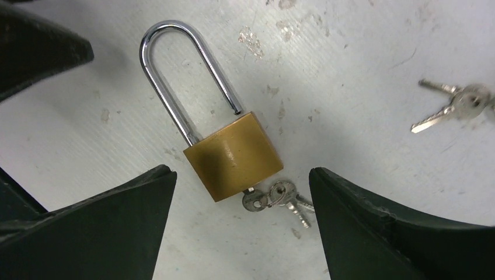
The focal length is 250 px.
<question>Is the shackle @ column 166, row 25 or the padlock @ column 234, row 160 nearer my end effector?
[a] the shackle [b] the padlock</question>
<answer>b</answer>
<question>What is the Euclidean distance from the gripper fingertips to the silver key @ column 284, row 195?
[a] 2 in [b] 4 in</question>
<answer>a</answer>
